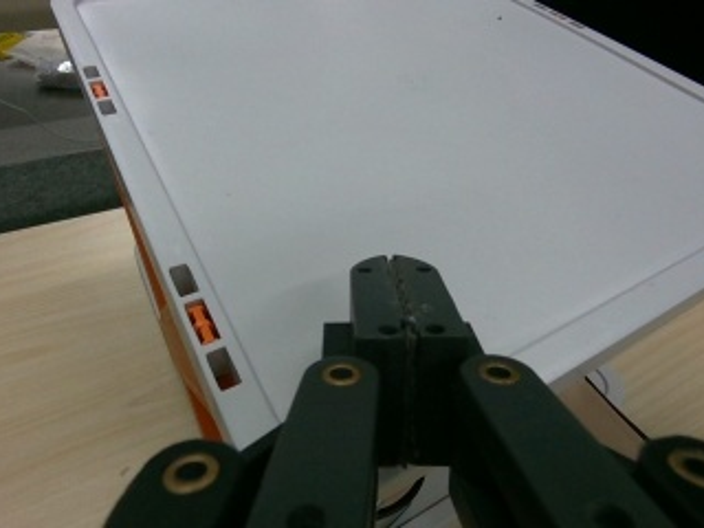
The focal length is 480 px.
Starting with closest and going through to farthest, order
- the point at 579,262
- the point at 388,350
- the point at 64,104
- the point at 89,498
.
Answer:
1. the point at 388,350
2. the point at 579,262
3. the point at 89,498
4. the point at 64,104

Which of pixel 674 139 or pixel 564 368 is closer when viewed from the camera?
pixel 564 368

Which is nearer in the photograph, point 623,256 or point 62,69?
point 623,256

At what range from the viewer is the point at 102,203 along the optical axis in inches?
49.76

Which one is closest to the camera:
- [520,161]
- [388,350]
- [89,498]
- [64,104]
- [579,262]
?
[388,350]

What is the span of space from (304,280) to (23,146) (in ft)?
5.381

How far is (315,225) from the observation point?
0.395 ft

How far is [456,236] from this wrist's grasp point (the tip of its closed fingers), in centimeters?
2.6

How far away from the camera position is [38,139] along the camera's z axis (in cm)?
141.6

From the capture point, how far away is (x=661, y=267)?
0.119 m

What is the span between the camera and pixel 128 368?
28.0cm

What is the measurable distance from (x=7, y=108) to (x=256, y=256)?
5.999ft

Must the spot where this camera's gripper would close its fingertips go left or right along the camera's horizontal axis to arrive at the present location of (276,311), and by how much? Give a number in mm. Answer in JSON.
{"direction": "left", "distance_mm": 25}

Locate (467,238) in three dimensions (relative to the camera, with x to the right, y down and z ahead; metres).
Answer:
(0.030, -0.007, 0.124)

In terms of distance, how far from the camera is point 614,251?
0.124m

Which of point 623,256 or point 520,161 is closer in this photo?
point 623,256

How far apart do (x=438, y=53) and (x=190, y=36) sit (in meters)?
0.108

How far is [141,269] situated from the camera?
1.085 feet

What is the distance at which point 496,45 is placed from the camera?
226 mm

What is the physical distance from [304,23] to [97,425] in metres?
0.233

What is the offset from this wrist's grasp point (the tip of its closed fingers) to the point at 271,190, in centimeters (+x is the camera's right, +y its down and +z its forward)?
(-3.2, -2.8, 1.8)

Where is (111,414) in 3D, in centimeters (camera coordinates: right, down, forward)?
(-13.2, 8.3, 26.0)

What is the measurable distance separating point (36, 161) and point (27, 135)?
0.476 ft

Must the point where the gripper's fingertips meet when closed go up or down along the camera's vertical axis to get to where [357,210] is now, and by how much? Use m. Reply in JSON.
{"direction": "up", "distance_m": 0.022}

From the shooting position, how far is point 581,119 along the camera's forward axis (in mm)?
187

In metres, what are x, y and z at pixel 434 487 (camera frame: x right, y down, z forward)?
(0.042, 0.115, 0.245)
